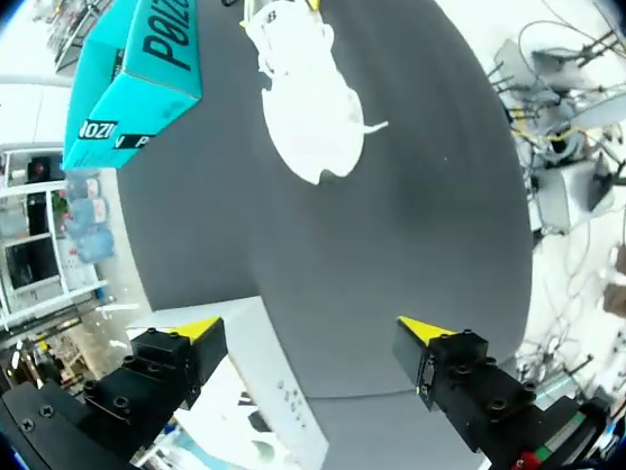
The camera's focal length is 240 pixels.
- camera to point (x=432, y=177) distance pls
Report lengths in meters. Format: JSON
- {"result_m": 0.244}
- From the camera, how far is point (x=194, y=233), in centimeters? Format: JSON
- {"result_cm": 34.7}
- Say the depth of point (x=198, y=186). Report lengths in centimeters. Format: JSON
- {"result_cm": 33.2}
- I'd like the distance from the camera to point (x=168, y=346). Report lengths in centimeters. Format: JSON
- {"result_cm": 6.4}
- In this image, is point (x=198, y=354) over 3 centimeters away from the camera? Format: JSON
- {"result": true}
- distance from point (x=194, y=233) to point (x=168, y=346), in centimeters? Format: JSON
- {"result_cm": 31.8}
